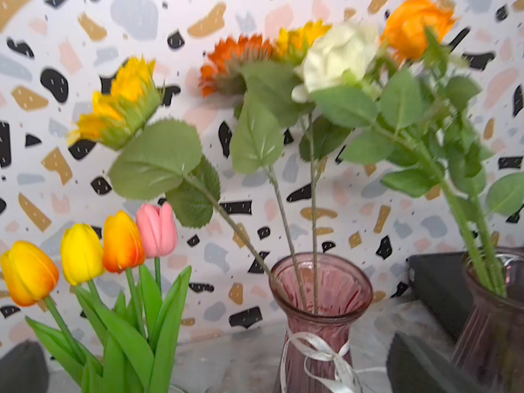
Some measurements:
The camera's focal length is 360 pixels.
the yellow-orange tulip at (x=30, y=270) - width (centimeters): 4.1
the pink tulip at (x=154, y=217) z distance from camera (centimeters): 29.1
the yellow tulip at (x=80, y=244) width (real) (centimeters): 3.0
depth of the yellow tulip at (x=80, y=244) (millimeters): 274
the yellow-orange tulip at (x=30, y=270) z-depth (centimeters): 25.4
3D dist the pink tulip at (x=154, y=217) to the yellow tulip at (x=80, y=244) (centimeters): 5.9
